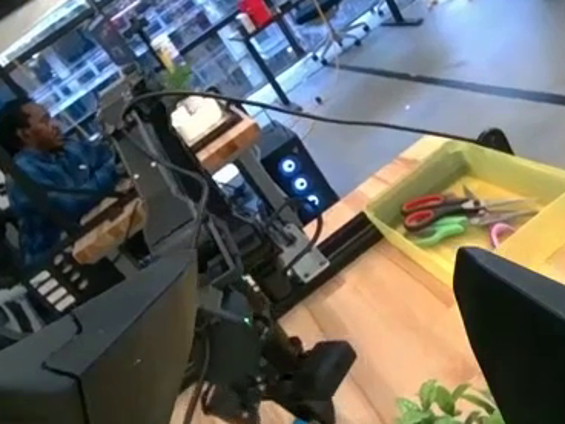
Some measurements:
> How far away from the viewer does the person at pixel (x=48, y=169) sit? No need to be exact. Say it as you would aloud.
One hundred eighty-one centimetres.
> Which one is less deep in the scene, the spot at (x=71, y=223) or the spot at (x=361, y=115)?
The spot at (x=71, y=223).
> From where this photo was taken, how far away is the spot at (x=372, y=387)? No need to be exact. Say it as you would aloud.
Fifty-eight centimetres.
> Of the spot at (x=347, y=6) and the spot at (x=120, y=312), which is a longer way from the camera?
The spot at (x=347, y=6).
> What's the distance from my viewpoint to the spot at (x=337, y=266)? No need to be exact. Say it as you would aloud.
Seventy-nine centimetres.
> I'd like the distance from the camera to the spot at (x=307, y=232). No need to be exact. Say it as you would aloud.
Ninety-one centimetres.
